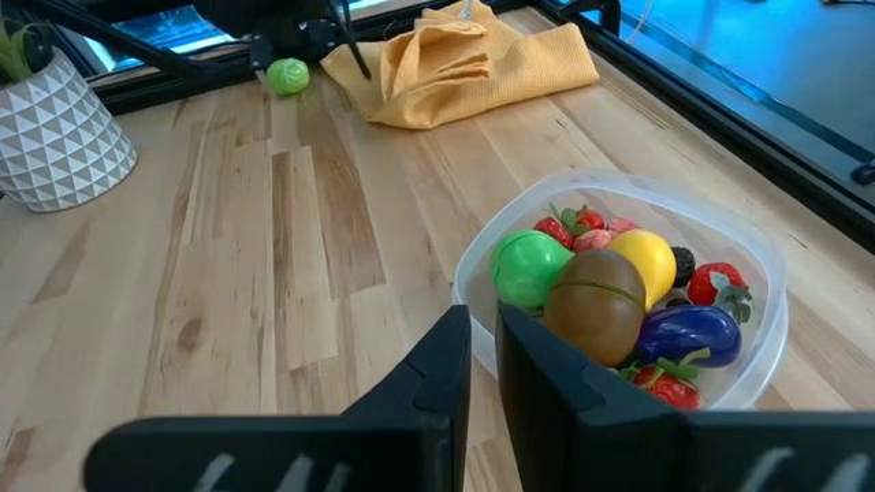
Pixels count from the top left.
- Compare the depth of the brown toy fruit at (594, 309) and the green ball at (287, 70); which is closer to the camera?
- the brown toy fruit
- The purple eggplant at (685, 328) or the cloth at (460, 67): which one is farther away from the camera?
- the cloth
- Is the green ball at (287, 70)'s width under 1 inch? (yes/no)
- no
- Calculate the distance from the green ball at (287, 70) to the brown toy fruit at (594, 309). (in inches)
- 20.4 inches
